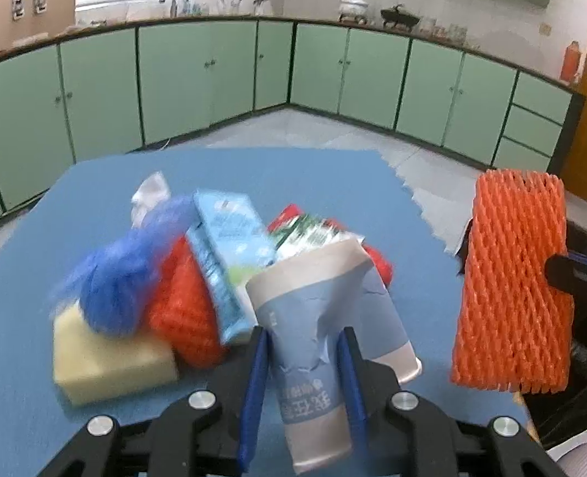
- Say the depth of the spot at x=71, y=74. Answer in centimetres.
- Roughly 117.7cm.
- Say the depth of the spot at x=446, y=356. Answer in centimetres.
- Roughly 24.0cm.
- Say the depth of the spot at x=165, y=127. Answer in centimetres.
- Roughly 179.3cm.
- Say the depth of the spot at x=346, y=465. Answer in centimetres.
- Roughly 17.2cm.
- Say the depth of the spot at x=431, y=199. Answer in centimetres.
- Roughly 156.4cm.
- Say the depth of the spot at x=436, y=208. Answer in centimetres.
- Roughly 149.2cm.
